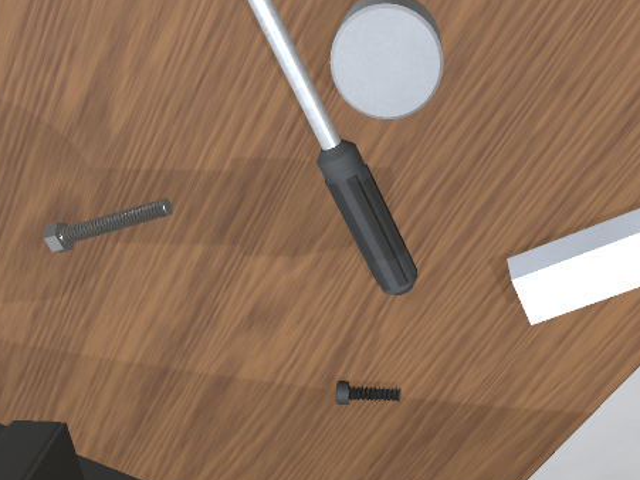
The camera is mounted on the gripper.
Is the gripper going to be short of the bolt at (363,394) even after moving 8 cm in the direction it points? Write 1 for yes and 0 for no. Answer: 1
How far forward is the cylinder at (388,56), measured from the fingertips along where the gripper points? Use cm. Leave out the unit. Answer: 10.5
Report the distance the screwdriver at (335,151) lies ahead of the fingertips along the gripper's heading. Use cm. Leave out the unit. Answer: 11.4
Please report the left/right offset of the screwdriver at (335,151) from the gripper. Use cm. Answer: 1.7 to the left
